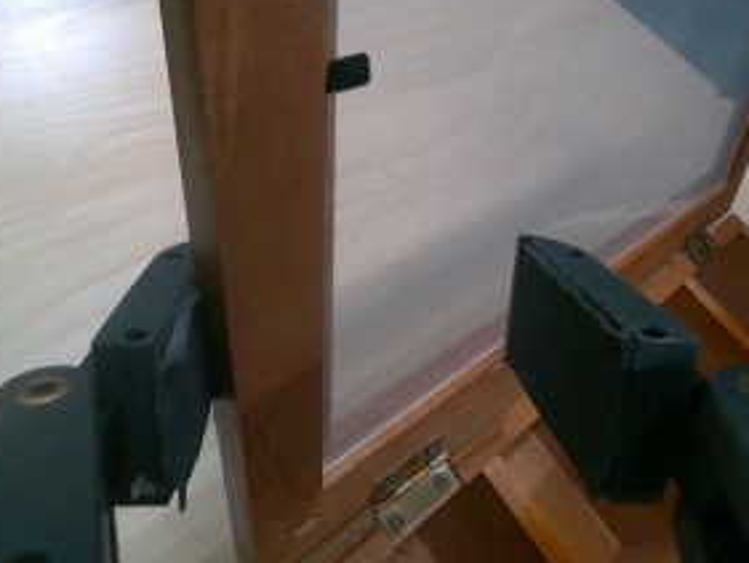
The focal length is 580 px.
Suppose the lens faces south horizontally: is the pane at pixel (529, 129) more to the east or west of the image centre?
west

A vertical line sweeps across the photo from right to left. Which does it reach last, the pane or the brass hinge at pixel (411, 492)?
the brass hinge

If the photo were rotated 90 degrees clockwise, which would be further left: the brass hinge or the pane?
the brass hinge

